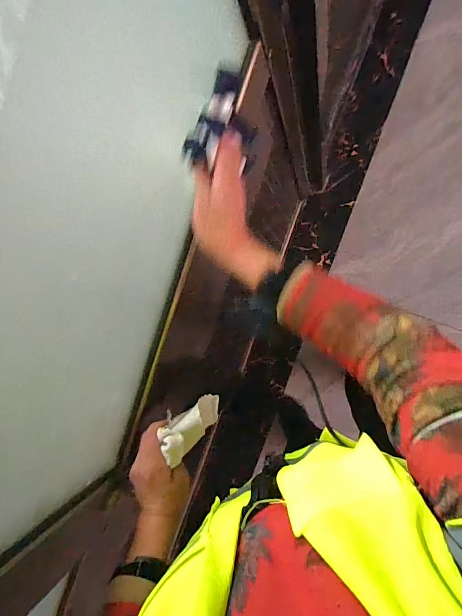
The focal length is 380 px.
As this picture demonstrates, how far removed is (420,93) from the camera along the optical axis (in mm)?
1278

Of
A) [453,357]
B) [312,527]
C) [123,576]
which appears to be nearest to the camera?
[312,527]

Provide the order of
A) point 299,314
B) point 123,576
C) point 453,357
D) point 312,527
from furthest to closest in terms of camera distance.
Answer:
1. point 123,576
2. point 299,314
3. point 453,357
4. point 312,527

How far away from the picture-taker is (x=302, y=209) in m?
1.32

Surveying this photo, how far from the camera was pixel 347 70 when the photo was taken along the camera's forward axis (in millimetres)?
1249

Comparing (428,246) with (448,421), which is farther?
(428,246)

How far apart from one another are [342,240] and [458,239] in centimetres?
38.0

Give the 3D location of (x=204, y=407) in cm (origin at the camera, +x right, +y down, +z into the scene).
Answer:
(-4.3, 15.9, 60.2)

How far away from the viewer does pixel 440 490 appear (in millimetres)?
224

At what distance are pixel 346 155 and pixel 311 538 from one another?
4.405ft

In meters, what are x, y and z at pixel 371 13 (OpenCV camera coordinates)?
(0.473, -0.988, 1.269)

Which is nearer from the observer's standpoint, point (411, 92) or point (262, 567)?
point (262, 567)

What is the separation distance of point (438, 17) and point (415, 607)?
1679 millimetres

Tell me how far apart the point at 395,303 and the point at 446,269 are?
205 millimetres

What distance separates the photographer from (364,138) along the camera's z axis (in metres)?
1.33

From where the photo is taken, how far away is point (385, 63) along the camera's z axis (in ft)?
4.29

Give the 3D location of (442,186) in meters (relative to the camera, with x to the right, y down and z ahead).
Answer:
(0.718, -0.414, 1.284)

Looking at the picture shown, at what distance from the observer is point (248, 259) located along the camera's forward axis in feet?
1.36

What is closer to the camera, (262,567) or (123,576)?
(262,567)

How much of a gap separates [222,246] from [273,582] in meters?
0.31

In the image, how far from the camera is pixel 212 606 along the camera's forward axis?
0.23 metres

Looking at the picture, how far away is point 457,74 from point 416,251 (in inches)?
23.28

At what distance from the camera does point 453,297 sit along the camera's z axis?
131.9 cm
